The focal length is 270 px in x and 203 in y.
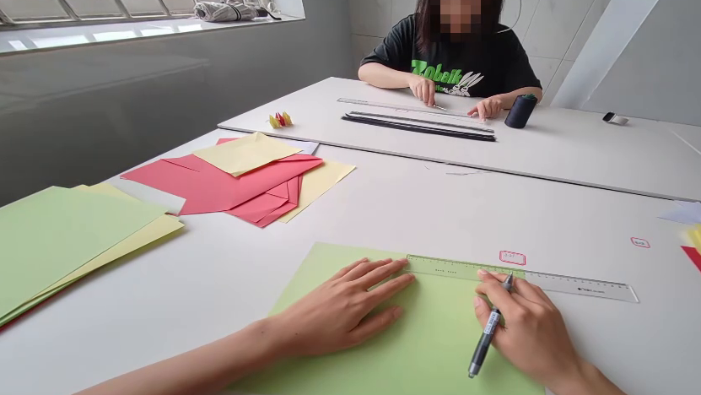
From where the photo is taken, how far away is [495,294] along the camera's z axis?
246 millimetres

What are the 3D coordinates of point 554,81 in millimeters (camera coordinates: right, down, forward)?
(1188, -912, 1363)

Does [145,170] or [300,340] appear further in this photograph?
[145,170]

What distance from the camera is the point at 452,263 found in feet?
1.116

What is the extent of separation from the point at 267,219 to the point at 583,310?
466 mm

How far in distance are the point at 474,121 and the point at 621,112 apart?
570mm

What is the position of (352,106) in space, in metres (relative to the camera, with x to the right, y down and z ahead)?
(0.016, -0.341, 0.806)

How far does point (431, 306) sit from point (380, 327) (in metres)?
0.068

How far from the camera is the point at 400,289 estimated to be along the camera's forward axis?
297 mm

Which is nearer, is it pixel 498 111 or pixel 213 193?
pixel 213 193

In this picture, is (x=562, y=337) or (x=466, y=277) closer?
(x=562, y=337)

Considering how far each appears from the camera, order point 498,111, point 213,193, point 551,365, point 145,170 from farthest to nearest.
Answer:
1. point 498,111
2. point 145,170
3. point 213,193
4. point 551,365

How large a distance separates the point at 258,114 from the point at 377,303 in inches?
27.06

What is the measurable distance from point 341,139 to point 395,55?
1.788ft

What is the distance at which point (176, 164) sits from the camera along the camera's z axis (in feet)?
1.963

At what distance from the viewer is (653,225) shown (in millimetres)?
353

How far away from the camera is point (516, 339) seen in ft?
0.699

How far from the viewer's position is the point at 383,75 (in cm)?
92.4

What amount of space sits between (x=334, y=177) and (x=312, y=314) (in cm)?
33.1

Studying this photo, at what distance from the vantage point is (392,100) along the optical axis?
0.845m

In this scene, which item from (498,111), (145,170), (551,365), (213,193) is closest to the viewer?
(551,365)

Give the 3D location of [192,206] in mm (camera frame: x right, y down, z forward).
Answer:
(-234, 20, 495)

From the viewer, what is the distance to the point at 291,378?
0.855 ft
